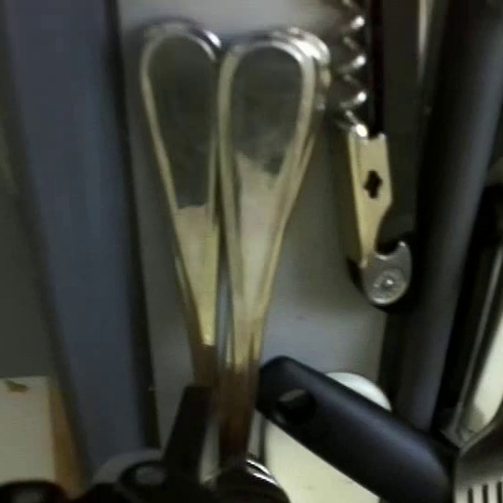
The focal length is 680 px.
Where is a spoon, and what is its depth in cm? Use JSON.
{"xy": [259, 122], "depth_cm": 17.8}
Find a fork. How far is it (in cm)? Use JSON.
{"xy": [492, 484], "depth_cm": 24.0}
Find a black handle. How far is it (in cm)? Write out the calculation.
Position in the image: (357, 429)
Edge pixels: (339, 471), (376, 403)
Apparent size = sqrt((376 - 339)**2 + (471 - 403)**2) = 77 px
Real size ~ 2.6 cm
Distance from the camera = focal length * real size / apparent size = 680 * 2.6 / 77 = 23.0 cm
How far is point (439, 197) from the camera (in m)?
0.202
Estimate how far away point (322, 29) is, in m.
0.172
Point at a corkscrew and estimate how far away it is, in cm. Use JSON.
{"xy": [371, 187], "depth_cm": 19.3}
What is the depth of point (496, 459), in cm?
23.7
